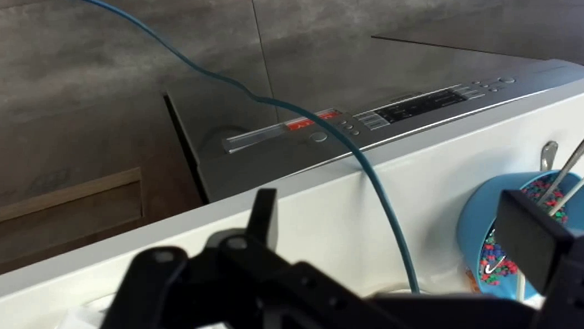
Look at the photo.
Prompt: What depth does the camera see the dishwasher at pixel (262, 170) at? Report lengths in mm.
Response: 459

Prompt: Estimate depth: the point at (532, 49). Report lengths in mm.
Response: 749

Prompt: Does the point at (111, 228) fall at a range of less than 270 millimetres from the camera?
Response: No.

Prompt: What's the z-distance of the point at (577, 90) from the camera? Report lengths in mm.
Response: 496

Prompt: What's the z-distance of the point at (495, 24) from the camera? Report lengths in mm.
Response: 1066

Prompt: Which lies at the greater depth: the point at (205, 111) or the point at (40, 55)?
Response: point at (40, 55)

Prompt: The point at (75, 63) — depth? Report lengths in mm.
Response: 1076

